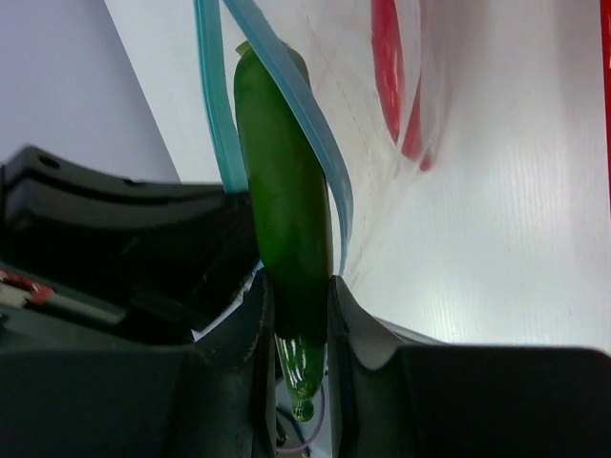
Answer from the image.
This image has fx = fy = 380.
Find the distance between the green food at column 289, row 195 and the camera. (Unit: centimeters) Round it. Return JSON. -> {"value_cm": 12}
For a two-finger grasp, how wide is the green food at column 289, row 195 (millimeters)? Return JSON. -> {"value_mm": 25}
